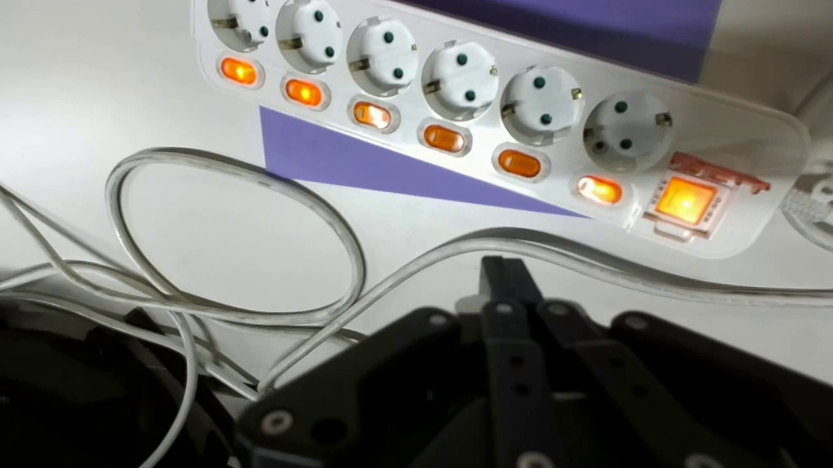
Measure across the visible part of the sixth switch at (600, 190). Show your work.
Real size ≈ 2.3 cm
Edges: (578, 183), (621, 197)
Size in the image = √((621 − 578)² + (197 − 183)²) = 45 px
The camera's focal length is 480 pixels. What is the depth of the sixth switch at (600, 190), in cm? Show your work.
Depth = focal length × real size ÷ size in the image = 480 × 2.3 ÷ 45 = 24.5 cm
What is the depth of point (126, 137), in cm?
36.4
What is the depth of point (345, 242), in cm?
34.0
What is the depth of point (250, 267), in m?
0.38
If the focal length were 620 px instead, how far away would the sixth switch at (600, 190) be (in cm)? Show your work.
Depth = focal length × real size ÷ size in the image = 620 × 2.3 ÷ 45 = 31.7 cm
